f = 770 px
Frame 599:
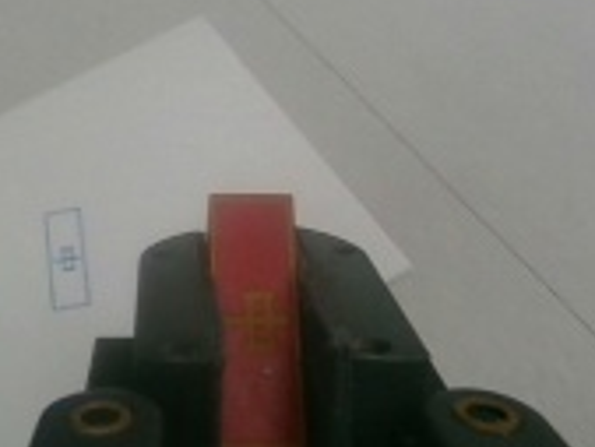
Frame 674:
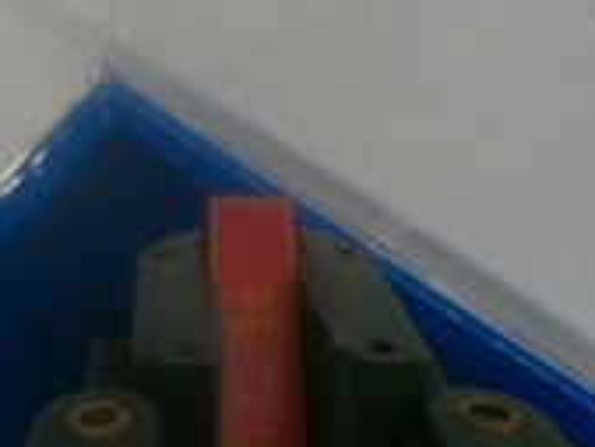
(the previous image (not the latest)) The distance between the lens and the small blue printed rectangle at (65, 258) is 19.3 cm.
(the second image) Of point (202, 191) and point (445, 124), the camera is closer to point (202, 191).
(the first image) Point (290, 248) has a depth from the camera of 10.2 cm.
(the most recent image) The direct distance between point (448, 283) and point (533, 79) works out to 5.6 cm.
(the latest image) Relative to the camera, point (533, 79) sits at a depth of 18.7 cm.
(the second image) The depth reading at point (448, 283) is 16.3 cm.
